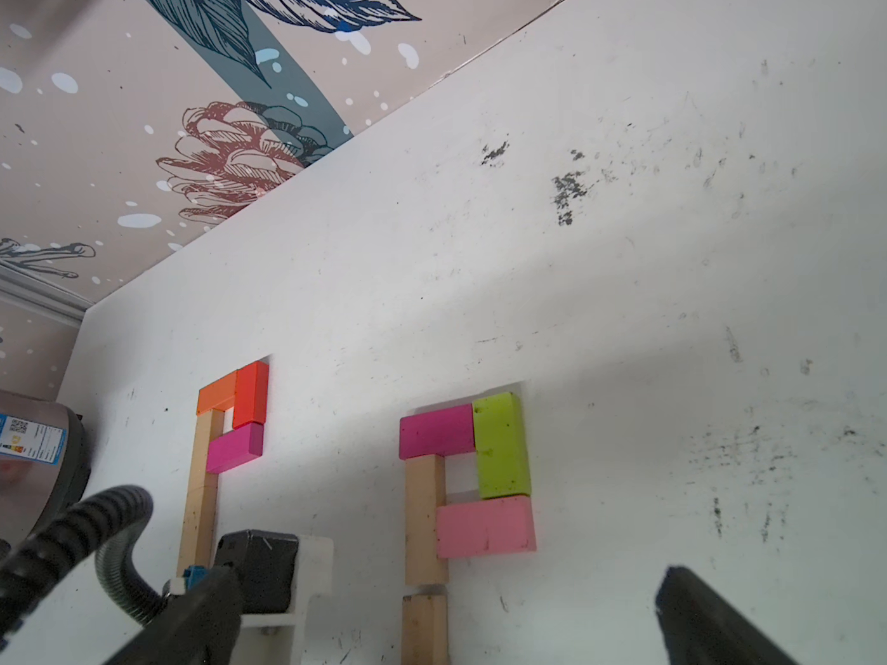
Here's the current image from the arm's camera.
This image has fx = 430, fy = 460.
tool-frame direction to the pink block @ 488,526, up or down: down
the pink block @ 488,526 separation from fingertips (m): 0.174
